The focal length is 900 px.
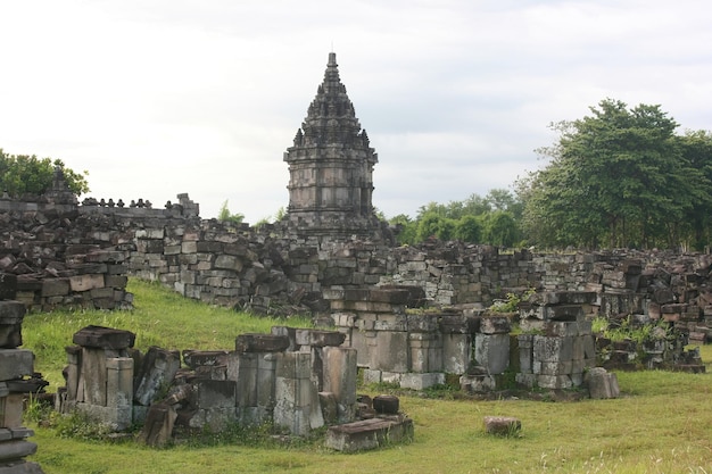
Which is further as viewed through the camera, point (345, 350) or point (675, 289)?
point (675, 289)

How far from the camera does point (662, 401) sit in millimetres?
12766

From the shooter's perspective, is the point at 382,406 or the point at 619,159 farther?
the point at 619,159

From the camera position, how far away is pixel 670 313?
22.9 meters

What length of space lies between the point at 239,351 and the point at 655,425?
16.7 ft

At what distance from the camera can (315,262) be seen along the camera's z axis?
2431 centimetres

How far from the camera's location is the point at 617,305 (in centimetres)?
2216

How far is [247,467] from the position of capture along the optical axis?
8711 mm

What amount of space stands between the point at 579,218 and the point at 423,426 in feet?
147

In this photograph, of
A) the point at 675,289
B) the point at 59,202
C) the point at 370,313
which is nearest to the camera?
the point at 370,313

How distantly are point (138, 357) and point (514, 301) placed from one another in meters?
7.52

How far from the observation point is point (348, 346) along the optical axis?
14844 mm

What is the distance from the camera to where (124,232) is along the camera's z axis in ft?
87.6

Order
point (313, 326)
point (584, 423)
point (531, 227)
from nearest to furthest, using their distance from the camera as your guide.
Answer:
point (584, 423)
point (313, 326)
point (531, 227)

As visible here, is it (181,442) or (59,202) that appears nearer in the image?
(181,442)

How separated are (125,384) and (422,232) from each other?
210ft

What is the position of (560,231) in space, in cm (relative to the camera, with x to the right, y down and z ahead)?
(1292, -36, 5712)

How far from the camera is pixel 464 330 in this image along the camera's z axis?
13.9 metres

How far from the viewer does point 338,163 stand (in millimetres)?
46469

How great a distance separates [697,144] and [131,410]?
2214 inches

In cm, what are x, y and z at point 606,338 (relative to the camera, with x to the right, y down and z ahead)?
(459, 185, 1653)

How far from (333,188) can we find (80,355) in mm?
36569

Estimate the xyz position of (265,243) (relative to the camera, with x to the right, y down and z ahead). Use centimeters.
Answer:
(-258, 19, 2572)
